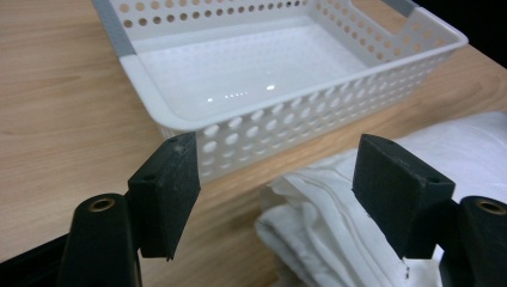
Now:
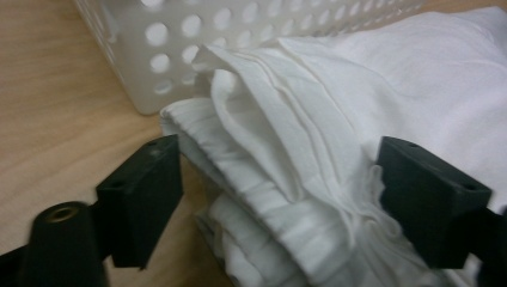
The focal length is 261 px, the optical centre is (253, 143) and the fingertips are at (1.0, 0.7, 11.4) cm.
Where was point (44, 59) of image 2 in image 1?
[122, 141]
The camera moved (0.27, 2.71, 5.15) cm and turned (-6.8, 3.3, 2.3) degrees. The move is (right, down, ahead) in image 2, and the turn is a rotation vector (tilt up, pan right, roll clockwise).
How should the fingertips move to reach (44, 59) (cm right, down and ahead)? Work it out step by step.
Same point in image 1: (122, 141)
Lens distortion: small
With the camera's turn undone = (122, 141) rotated by (6.8, -3.3, -2.3) degrees = (101, 115)
Disparity in x = 101 − 44 = 57 px
Pixels from centre = 101 − 253 = -152 px
Depth = (focal length × move right − pixels from centre × move ahead) / disparity = (261 × 0.27 − (-152) × 5.15) / 57 = (70.47 − (-782.8)) / 57 = 853.27 / 57 = 15.0 cm
Right of the camera ≈ -12.2 cm
Down from the camera ≈ -4.9 cm
Offset = (right, down, depth) − fingertips = (-12.2, -4.9, 15.0) − (1.0, 0.7, 11.4) = (-13.2, -5.6, 3.6) cm
Is that point where the fingertips would close? no
